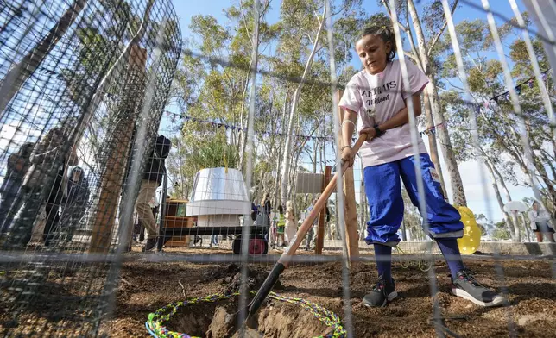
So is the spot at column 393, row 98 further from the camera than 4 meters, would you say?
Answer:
No.
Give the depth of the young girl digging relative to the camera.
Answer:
2.01 meters.
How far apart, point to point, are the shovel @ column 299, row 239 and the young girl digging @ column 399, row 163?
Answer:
0.74 meters.
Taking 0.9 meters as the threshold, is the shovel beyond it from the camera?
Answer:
Yes.
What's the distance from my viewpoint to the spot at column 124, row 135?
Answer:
1.97 meters.
